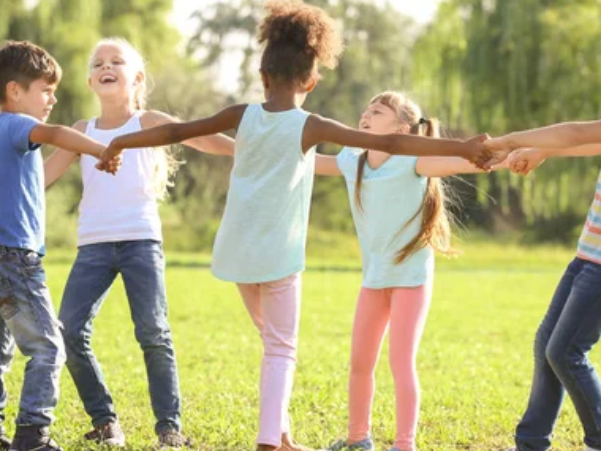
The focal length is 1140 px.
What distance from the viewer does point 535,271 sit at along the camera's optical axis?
28.2 m

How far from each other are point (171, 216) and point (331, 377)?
26414 millimetres

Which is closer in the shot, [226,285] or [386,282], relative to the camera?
[386,282]

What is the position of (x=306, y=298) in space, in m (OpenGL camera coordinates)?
(0.09, -1.19, -18.64)

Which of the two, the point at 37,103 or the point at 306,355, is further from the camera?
the point at 306,355

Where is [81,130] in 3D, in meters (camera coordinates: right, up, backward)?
(-1.14, 0.49, -5.95)

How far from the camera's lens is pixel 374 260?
19.0 feet

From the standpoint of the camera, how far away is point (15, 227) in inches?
210

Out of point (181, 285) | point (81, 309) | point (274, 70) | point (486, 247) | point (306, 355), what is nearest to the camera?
point (274, 70)

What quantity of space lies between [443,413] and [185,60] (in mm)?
38556

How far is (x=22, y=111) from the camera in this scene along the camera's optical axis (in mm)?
5625

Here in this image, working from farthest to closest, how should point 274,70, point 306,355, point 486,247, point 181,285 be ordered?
1. point 486,247
2. point 181,285
3. point 306,355
4. point 274,70

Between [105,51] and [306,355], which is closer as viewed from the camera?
[105,51]

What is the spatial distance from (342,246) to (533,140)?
1195 inches

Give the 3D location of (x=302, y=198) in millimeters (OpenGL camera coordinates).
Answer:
(10, 116, -4952)

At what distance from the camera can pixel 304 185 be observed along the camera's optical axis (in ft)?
16.3

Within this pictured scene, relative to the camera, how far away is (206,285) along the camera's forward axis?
66.9 feet

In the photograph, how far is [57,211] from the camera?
103ft

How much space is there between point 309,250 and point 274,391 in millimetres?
30207

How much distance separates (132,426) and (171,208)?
28.8 meters

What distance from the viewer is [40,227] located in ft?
18.1

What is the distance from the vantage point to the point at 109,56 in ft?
19.4

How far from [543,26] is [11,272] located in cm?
2552
